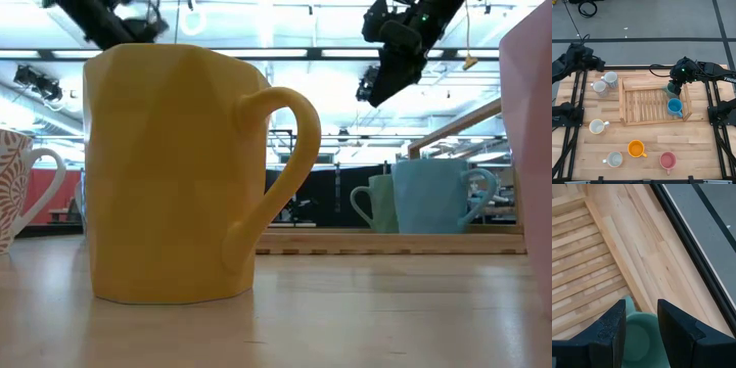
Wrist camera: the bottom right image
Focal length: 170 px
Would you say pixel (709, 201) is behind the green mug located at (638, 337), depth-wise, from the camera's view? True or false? true
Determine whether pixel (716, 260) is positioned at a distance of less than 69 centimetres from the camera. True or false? false
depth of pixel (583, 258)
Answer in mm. That's 336 millimetres.
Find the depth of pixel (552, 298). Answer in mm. 296 millimetres or so.
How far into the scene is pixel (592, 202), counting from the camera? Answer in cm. Maybe 36.7 centimetres.
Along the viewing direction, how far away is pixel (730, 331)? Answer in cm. It's roughly 35.5 centimetres from the lens.
